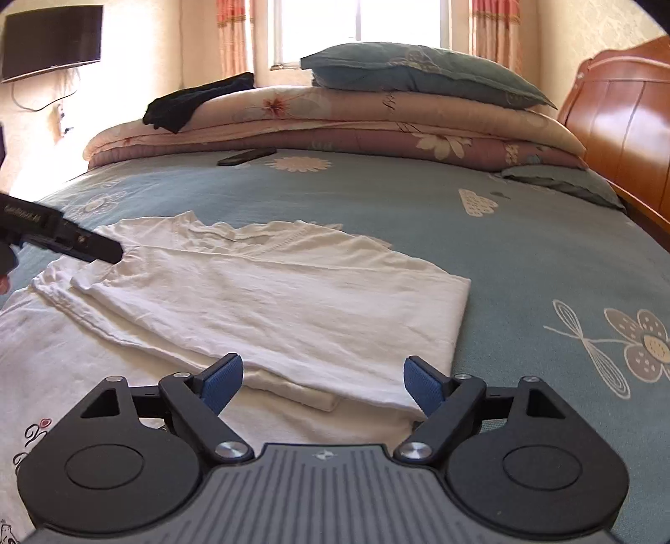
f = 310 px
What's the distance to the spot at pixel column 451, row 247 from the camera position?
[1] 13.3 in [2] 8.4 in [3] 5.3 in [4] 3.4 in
1
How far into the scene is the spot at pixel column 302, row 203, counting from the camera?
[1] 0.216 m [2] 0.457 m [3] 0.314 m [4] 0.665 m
2
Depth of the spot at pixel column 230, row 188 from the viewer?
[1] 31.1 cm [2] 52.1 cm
2
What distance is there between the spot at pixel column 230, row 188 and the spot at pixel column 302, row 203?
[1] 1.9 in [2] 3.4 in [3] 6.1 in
3
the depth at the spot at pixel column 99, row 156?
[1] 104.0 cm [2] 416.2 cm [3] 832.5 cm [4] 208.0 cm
1
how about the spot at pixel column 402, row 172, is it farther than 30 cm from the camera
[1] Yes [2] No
1
